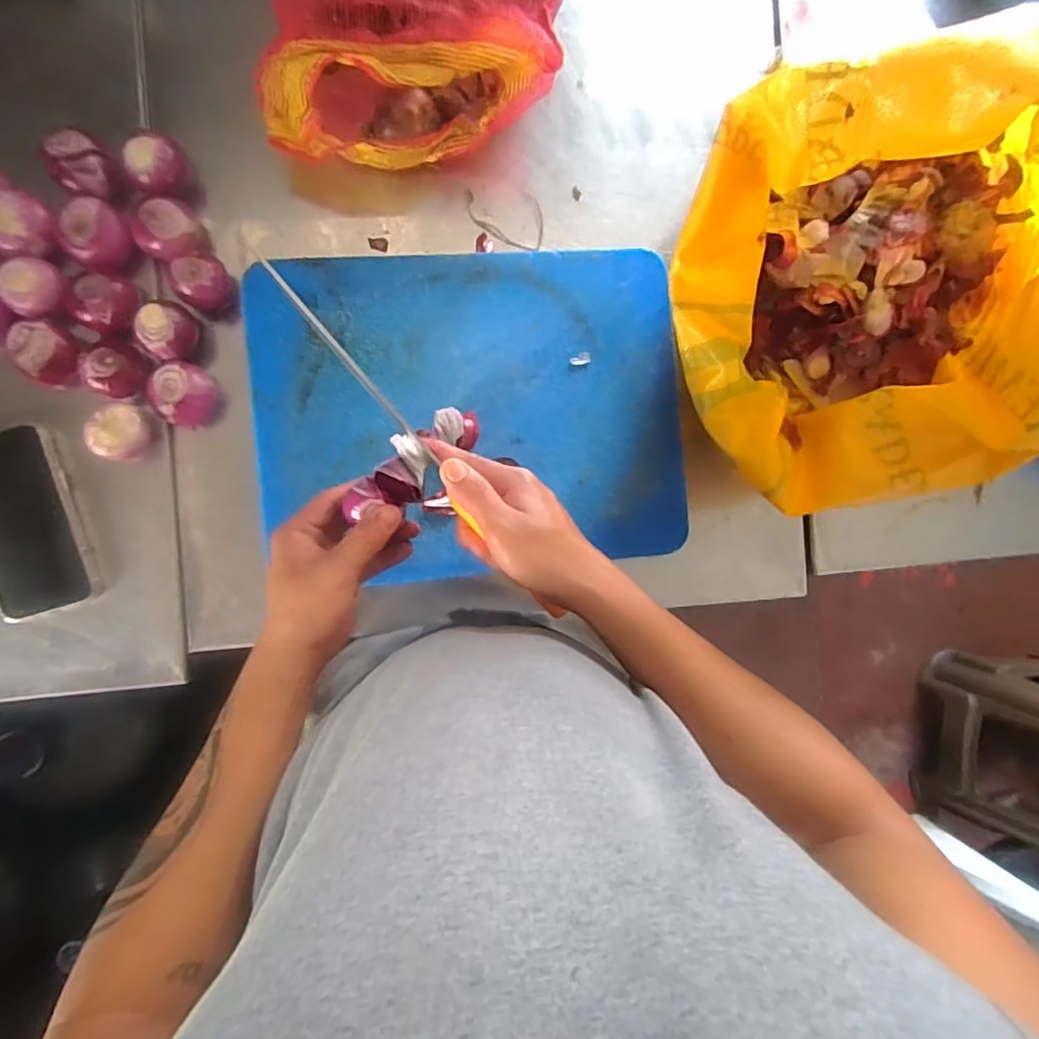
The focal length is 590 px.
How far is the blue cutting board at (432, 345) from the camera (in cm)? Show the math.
Opposite edges: (253, 423), (682, 423)
Real span ≈ 40.0 cm
Apparent span = 682 − 253 = 429 px
Depth = focal length × real span / apparent span = 590 × 40.0 / 429 = 55.0 cm
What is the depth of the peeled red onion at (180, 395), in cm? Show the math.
Opposite edges: (147, 396), (223, 396)
Real span ≈ 6.8 cm
Apparent span = 223 − 147 = 76 px
Depth = focal length × real span / apparent span = 590 × 6.8 / 76 = 52.8 cm
